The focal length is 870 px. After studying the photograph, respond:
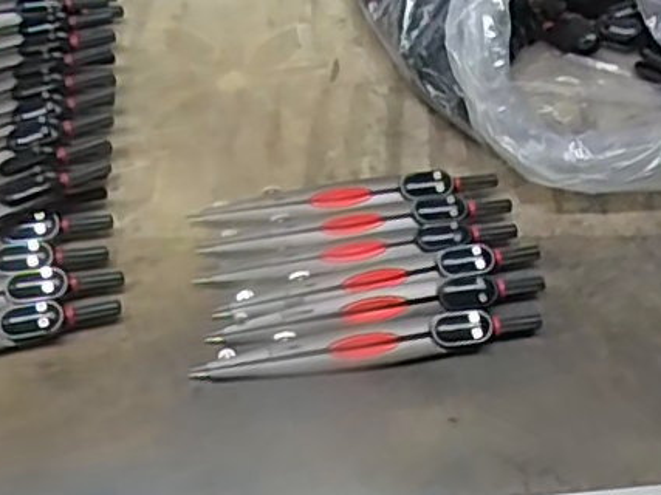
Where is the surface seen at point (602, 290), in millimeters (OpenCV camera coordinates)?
(114, 18, 360)

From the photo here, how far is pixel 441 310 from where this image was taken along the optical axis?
33.4 centimetres

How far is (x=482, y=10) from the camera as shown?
1.225 feet

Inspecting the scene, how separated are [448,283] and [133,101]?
0.185 m

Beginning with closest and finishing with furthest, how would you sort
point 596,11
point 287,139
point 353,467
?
point 353,467 < point 287,139 < point 596,11

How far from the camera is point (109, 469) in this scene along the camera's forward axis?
30.2 cm

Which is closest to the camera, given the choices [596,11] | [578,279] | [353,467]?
[353,467]

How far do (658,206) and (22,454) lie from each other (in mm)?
283

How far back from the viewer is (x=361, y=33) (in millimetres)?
461

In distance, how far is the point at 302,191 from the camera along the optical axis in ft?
1.246

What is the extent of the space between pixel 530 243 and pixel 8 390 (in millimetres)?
216

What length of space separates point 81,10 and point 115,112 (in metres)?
0.060

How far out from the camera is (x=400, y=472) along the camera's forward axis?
0.305 m

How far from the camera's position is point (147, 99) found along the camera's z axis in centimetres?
42.5

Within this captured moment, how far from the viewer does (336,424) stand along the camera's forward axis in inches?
12.32

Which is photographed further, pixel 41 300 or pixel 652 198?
pixel 652 198

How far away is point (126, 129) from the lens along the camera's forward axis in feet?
1.351

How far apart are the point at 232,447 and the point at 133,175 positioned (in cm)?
14.5

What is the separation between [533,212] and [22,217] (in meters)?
0.215

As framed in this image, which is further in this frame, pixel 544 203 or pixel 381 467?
pixel 544 203

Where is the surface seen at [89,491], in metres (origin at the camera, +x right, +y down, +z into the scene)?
(-0.082, 0.083, 0.297)

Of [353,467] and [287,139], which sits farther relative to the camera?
[287,139]

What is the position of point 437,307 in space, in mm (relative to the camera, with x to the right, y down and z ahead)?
(41, 23, 334)
